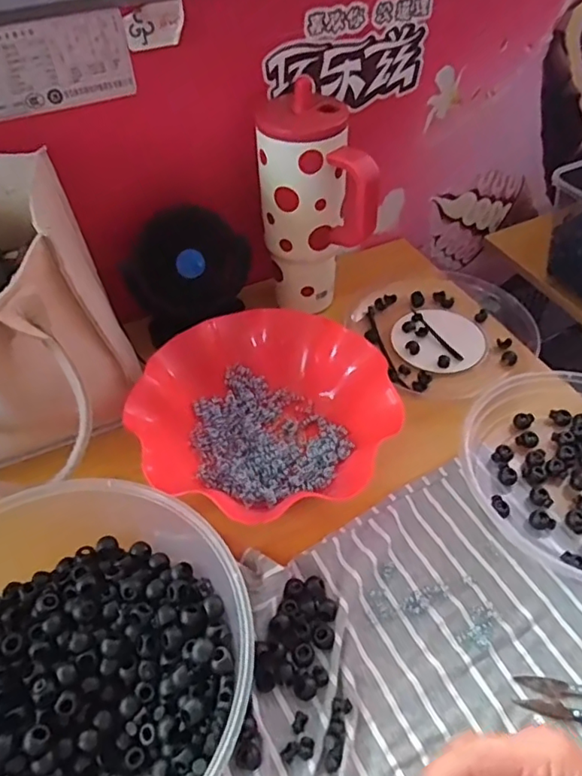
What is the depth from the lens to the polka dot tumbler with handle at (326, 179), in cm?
58.1
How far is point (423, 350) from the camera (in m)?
0.611
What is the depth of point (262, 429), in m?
0.487
